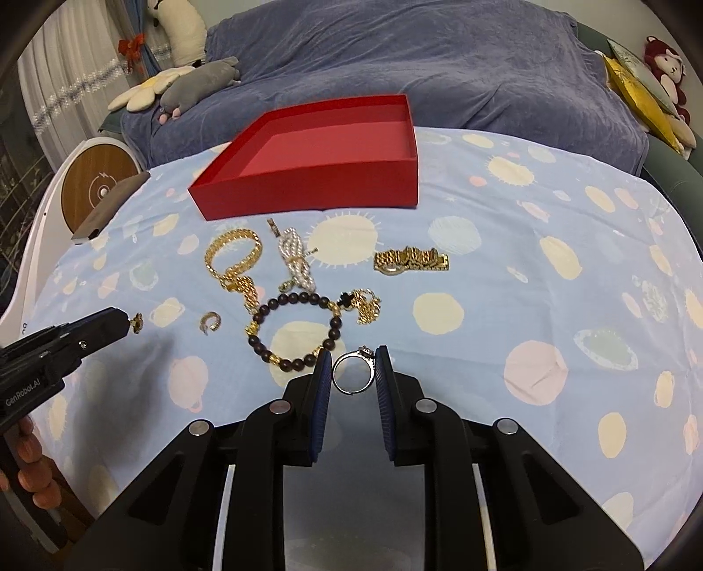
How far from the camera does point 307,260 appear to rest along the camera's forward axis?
0.22 metres

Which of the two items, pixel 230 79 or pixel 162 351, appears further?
pixel 230 79

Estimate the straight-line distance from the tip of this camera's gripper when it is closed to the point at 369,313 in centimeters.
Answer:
5.5

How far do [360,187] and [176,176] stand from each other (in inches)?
15.01

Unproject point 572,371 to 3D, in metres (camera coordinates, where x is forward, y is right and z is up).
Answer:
(0.129, 0.147, -0.058)

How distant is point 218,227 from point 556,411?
0.34 metres

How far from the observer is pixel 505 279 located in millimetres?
181

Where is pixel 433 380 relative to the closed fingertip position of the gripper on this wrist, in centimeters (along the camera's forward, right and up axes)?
(1.7, 4.7, -1.9)

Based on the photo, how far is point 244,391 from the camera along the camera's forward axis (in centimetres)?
15.6

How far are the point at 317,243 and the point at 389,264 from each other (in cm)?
6.7

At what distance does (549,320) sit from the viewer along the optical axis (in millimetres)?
154

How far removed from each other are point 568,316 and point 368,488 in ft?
0.58

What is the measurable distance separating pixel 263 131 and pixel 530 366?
1.549 ft

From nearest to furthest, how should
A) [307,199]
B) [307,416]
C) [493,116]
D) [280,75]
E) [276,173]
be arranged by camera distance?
[307,416] < [276,173] < [307,199] < [493,116] < [280,75]

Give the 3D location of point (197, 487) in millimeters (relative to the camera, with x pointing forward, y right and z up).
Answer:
(43, -37, -48)

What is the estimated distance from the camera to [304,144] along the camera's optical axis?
14.24 inches

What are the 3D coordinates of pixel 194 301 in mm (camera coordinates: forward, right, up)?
(207, -137, -14)

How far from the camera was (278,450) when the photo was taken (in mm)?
64

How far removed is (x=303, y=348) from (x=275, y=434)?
103 millimetres

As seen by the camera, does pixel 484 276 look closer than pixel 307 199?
Yes

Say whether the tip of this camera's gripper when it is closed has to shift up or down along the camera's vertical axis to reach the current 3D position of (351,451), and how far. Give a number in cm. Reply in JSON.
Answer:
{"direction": "down", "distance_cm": 5.4}

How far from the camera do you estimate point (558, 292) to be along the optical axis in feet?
0.54

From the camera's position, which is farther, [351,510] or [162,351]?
[162,351]

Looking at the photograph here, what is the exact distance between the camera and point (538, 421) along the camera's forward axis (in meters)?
0.12

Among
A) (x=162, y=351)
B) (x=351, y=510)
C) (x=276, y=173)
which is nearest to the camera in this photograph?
(x=351, y=510)

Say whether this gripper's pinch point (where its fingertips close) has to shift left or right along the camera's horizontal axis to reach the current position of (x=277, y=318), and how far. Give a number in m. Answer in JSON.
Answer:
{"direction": "left", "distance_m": 0.054}

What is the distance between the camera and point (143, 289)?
8.93 inches
